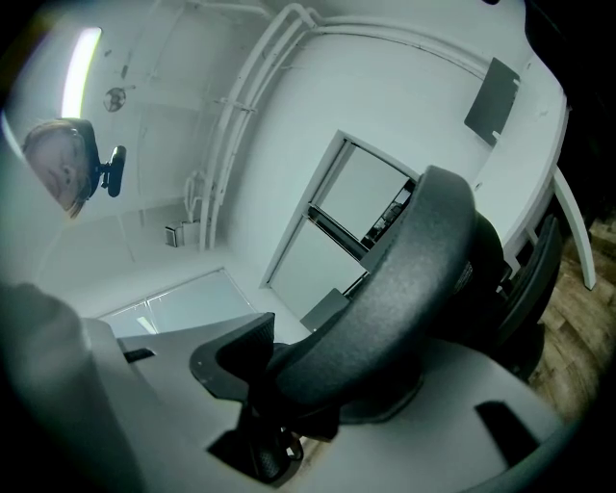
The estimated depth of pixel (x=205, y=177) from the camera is 1.43 meters.
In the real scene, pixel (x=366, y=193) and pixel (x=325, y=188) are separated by 0.39 meters, point to point.
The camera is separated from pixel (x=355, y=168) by 1.14 meters.
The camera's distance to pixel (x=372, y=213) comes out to 1.17 meters.
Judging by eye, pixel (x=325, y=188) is 1.34 meters from the camera.
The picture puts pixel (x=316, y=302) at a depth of 1.68 meters.
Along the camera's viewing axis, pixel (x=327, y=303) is 1.34 meters out.
